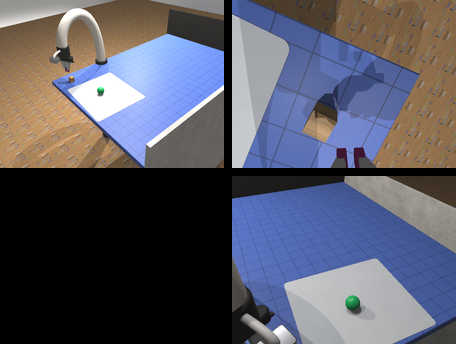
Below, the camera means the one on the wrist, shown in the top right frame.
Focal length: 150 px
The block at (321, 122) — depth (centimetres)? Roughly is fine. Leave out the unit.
16
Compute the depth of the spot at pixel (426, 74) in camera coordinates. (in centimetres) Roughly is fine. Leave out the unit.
100
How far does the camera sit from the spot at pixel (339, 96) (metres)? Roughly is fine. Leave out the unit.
0.19
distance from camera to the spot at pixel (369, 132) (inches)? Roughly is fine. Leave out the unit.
8
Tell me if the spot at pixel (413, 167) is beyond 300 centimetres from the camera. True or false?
False.
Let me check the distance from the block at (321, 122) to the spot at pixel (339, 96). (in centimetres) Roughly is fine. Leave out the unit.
4
